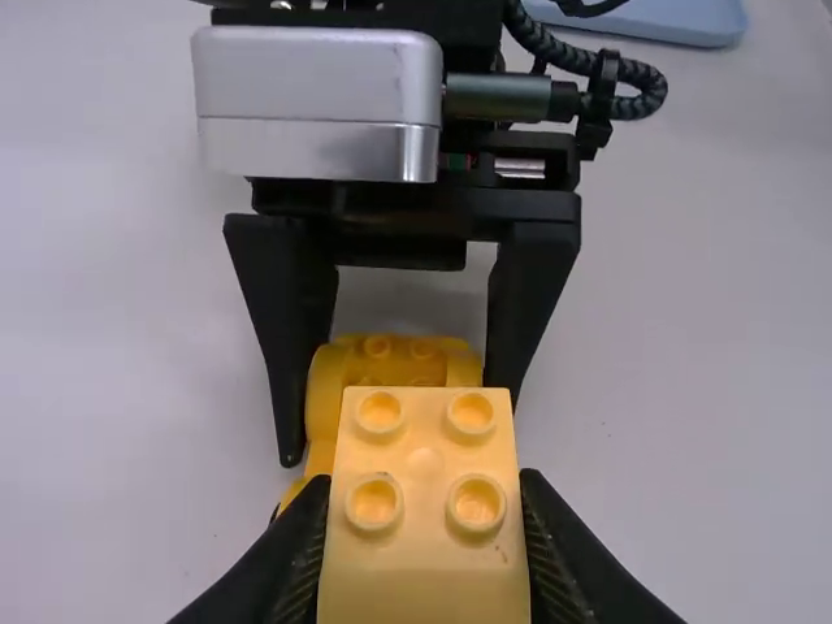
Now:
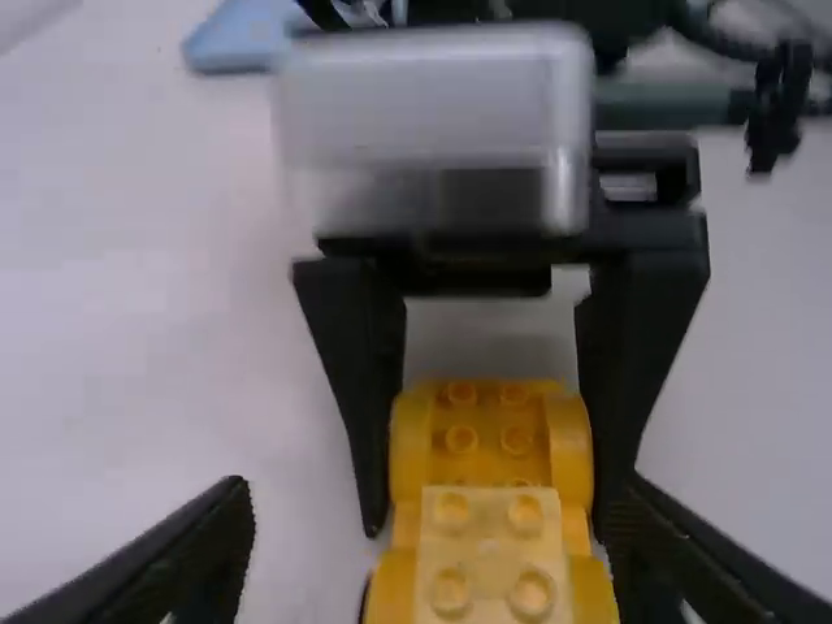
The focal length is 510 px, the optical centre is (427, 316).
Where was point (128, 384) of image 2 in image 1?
[185, 294]
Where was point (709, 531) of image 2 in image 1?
on the gripper
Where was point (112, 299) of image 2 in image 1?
[177, 213]
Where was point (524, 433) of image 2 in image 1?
moved
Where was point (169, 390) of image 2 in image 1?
[222, 308]
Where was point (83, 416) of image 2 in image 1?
[144, 316]
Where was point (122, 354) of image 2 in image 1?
[182, 266]
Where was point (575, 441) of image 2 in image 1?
moved
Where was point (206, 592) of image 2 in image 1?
on the gripper
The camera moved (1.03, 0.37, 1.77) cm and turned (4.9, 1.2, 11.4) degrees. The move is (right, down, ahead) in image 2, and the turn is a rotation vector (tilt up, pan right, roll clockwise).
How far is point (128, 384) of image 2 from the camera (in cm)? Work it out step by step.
Match in image 1: (185, 294)
Lens distortion: small
Without the rotation = (185, 294) rotated by (-4.9, -1.2, -11.4) degrees = (176, 387)
Parallax in x = 176 - 128 = 48 px
Pixels from centre = 176 - 427 = -251 px
Depth = (focal length · move right - pixels from centre · move ahead) / parallax = (510 · 1.03 - (-251) · 1.77) / 48 = (525.3 - (-444.27)) / 48 = 969.57 / 48 = 20.2 cm
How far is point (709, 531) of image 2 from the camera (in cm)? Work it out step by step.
Match in image 1: it moves with the camera, so can't triangulate
Depth ≈ 6.9 cm
